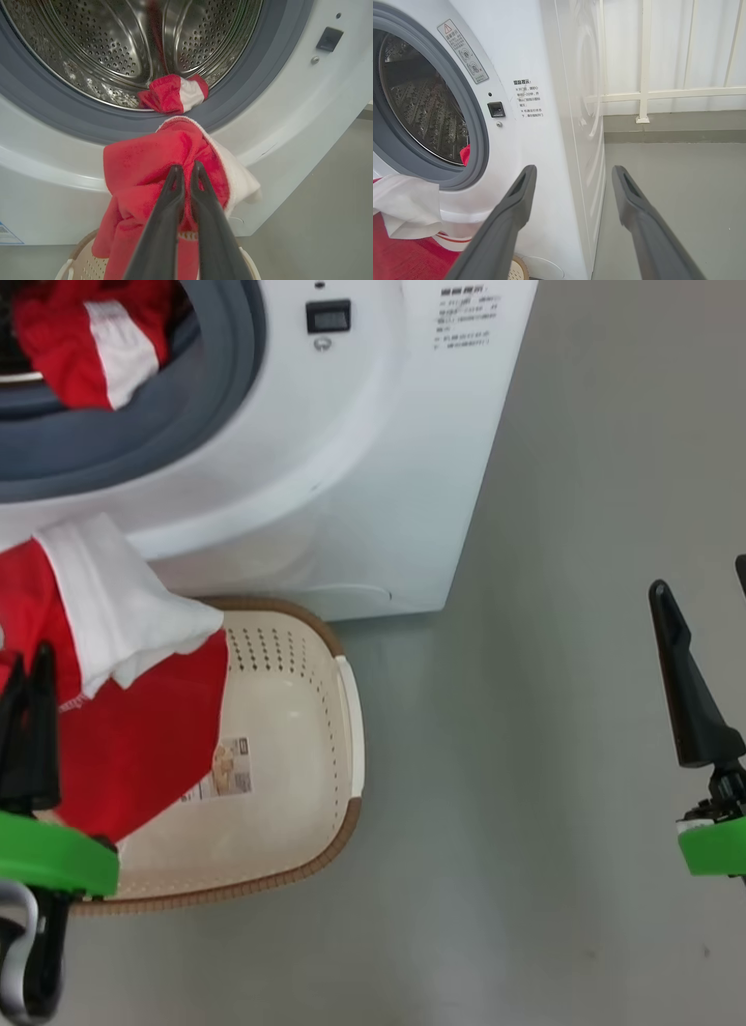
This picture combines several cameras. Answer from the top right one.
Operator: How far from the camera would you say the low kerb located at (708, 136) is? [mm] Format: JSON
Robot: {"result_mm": 951}
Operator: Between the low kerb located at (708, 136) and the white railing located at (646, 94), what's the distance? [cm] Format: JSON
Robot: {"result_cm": 39.6}
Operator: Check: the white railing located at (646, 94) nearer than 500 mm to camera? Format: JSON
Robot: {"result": false}
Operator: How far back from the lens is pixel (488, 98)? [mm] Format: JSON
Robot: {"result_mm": 282}
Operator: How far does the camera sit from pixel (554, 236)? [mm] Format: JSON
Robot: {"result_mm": 360}
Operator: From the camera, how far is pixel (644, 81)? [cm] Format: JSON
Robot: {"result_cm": 106.6}
